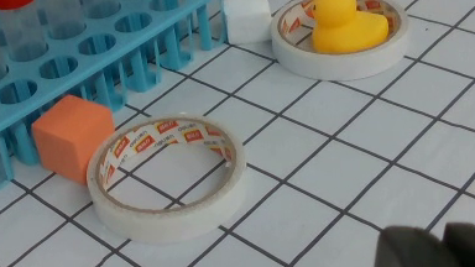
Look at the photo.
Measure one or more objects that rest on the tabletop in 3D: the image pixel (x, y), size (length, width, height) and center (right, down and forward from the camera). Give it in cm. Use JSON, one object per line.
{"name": "white tape roll", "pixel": [197, 219], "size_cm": [9.2, 8.9, 1.7], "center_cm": [-4.1, 2.5, 43.6]}

